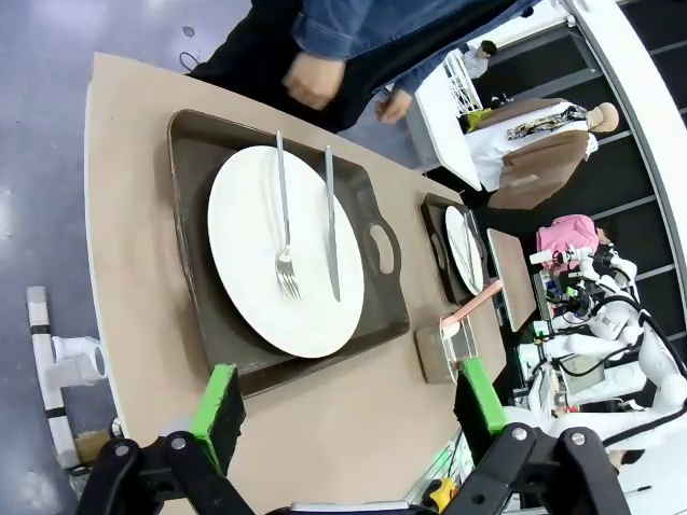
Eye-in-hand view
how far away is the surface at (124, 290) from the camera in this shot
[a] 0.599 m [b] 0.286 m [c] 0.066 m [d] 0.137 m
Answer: b
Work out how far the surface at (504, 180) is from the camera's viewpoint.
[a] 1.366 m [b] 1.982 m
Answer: b
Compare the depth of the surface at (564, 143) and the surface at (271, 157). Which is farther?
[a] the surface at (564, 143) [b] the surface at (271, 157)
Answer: a
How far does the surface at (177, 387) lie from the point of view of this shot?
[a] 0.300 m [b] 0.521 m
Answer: a
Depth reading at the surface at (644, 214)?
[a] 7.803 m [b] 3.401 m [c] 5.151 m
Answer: b
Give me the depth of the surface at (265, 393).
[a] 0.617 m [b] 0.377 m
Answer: b
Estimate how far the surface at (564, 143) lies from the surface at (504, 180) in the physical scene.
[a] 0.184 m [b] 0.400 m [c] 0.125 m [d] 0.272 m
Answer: b
